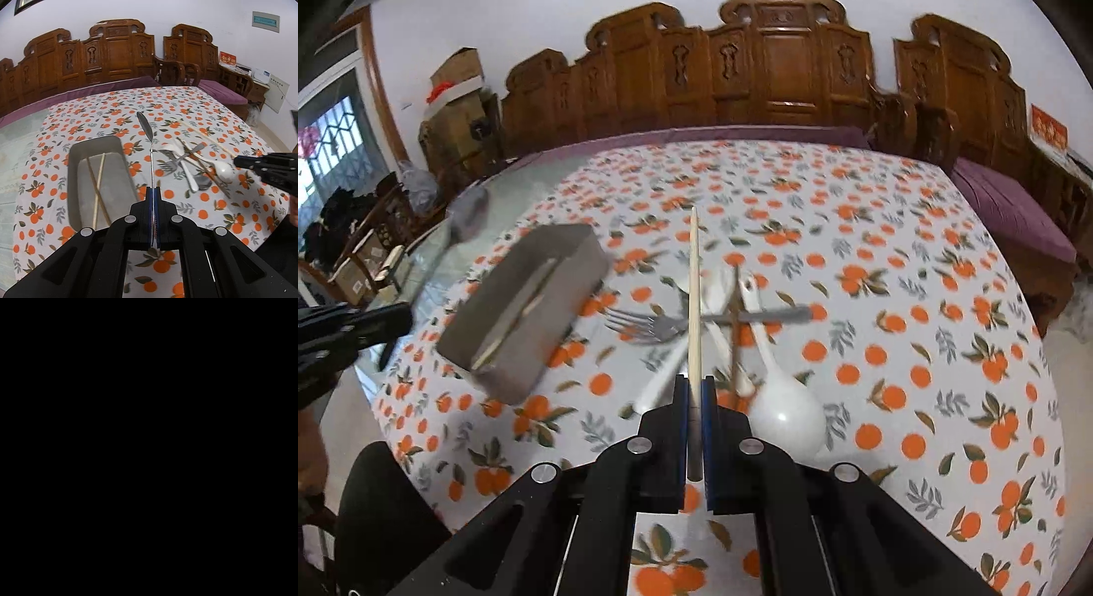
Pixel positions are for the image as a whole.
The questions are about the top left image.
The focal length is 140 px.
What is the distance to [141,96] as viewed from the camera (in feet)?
2.035

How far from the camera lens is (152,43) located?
3.615 ft

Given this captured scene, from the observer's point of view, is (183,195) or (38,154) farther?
(38,154)

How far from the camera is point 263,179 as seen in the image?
138 millimetres

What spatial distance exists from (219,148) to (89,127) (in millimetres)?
418

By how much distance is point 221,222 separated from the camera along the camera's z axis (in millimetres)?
222

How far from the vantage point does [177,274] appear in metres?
0.156

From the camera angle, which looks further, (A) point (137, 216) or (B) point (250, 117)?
(B) point (250, 117)

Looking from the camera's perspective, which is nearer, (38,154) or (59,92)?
(38,154)

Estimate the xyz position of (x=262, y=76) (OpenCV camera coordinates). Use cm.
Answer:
(142.1, -94.3, 117.6)

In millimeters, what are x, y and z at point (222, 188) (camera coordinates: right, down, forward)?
(168, 89, 281)

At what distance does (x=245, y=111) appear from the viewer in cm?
111.7

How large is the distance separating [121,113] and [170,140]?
0.729 ft

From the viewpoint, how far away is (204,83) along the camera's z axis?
119.6 centimetres

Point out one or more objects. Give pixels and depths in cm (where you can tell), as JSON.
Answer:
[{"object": "metal tray", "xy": [74, 149], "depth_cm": 29.6}, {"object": "metal spoon", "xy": [145, 127]}]

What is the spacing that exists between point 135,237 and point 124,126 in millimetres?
400

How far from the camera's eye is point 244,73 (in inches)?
51.27

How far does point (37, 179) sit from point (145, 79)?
1.167m
